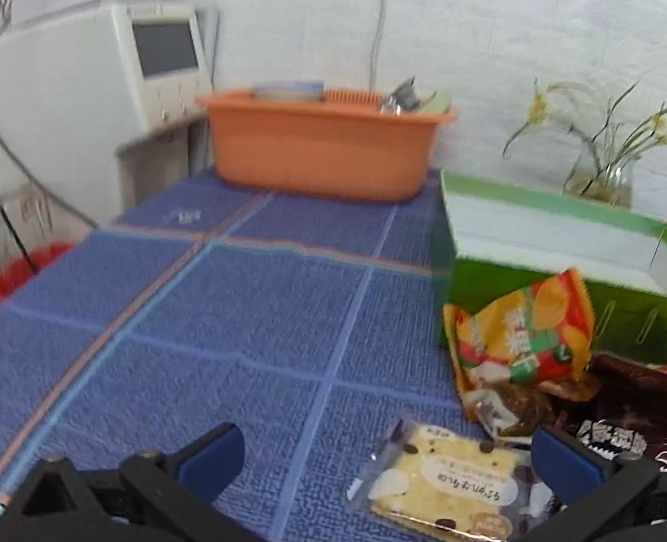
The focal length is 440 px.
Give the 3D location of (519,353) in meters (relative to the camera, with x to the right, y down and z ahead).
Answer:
(0.104, 0.045, 0.230)

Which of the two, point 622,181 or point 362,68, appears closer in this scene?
point 622,181

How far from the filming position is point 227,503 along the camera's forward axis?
0.181 metres

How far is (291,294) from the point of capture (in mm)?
341

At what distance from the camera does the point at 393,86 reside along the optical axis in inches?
27.32

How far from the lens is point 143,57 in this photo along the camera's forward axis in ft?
1.844

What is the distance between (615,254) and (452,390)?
1.069 ft

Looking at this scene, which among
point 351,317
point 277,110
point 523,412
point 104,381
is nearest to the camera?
point 523,412

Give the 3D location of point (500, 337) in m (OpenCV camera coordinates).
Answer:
(0.096, 0.037, 0.241)

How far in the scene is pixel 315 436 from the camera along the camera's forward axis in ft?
0.721

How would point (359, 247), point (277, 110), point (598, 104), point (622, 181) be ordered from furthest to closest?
point (598, 104)
point (622, 181)
point (277, 110)
point (359, 247)

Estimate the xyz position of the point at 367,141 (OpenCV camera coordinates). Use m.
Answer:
(0.035, -0.146, 0.483)

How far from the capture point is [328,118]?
18.61 inches

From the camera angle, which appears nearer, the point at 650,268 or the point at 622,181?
the point at 650,268

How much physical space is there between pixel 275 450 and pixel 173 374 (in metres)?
0.087

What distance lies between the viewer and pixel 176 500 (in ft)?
0.234

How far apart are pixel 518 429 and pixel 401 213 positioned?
354mm

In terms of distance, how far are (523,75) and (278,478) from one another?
2.262 ft

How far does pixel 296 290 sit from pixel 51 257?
20.48 inches

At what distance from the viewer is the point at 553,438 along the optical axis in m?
0.109

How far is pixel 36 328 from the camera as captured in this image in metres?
0.285

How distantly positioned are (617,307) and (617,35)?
1.896ft
